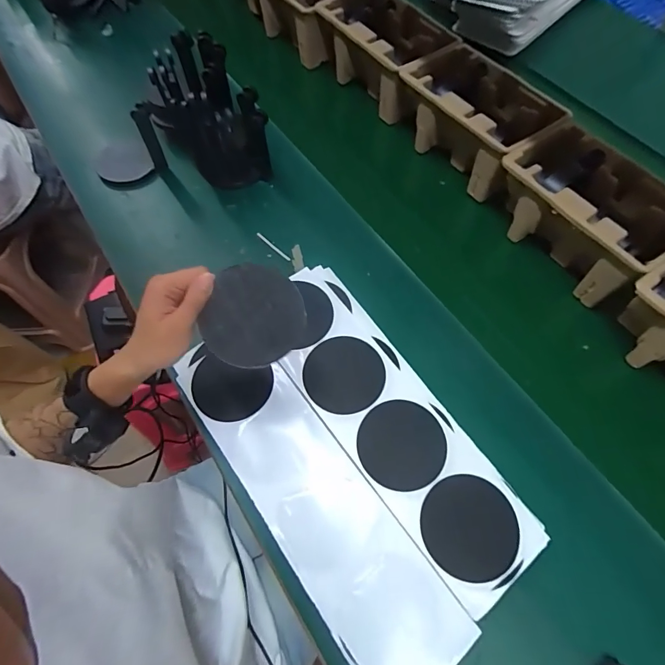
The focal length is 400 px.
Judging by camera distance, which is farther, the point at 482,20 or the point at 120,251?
the point at 482,20

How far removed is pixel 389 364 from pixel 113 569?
12.74 inches

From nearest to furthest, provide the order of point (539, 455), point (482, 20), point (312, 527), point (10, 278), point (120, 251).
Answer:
point (312, 527) < point (539, 455) < point (120, 251) < point (482, 20) < point (10, 278)

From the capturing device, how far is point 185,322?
0.355 metres

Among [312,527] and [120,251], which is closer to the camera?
[312,527]

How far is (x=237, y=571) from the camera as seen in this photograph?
457mm

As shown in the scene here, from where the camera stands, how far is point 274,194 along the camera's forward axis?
2.067 ft

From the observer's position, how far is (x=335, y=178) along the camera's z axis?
74.8 centimetres

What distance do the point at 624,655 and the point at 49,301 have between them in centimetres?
135.8

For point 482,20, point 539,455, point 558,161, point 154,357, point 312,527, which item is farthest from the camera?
point 482,20

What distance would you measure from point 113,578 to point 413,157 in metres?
0.699

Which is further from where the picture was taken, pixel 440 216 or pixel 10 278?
pixel 10 278

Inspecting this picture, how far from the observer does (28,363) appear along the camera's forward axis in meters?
1.099

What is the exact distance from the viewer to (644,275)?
0.455 metres

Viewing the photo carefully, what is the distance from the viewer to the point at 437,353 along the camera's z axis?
1.808ft

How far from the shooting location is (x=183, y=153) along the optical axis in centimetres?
65.6

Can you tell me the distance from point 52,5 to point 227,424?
41.82 inches

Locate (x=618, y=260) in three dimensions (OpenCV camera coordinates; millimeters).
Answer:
(339, -85, 476)

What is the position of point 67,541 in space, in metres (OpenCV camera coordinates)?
(-0.170, 0.134, 0.257)

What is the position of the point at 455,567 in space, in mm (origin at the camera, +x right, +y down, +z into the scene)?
(118, 225, 383)

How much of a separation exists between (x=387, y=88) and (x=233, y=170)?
285 millimetres

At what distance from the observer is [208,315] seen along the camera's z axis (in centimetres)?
36.2

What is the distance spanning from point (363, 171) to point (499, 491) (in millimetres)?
579
